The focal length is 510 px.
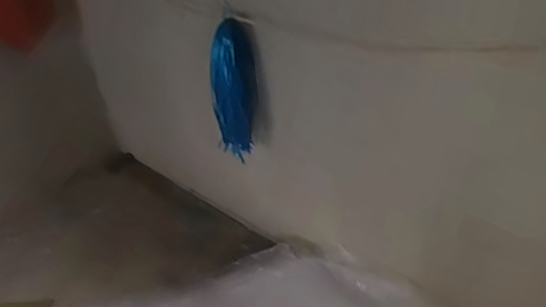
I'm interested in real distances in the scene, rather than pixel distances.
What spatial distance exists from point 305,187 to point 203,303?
457mm

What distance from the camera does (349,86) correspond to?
1.443 m

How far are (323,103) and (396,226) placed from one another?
1.331 ft

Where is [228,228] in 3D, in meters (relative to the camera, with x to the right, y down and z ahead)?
(-0.158, 0.264, 1.804)

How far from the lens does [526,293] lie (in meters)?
1.300

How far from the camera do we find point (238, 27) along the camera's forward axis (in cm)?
125.2

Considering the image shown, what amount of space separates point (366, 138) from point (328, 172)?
0.479 feet

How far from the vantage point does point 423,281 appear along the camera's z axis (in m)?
1.384

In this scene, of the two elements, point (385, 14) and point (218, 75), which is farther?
point (385, 14)

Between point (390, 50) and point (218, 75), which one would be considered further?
point (390, 50)

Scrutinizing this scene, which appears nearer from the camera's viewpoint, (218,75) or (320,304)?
(218,75)

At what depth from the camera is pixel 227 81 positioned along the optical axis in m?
1.291

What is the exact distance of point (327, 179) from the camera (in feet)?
4.860

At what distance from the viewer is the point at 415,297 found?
1.381 metres

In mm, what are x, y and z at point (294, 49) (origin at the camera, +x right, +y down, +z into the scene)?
(57, -281, 1376)

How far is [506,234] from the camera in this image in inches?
52.98

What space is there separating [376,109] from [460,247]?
44.1 centimetres

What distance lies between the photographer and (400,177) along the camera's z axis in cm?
146.5

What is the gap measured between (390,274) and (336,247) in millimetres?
169

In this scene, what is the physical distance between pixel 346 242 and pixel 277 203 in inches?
9.01

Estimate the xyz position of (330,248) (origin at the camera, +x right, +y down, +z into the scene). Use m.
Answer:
(0.167, 0.277, 1.490)
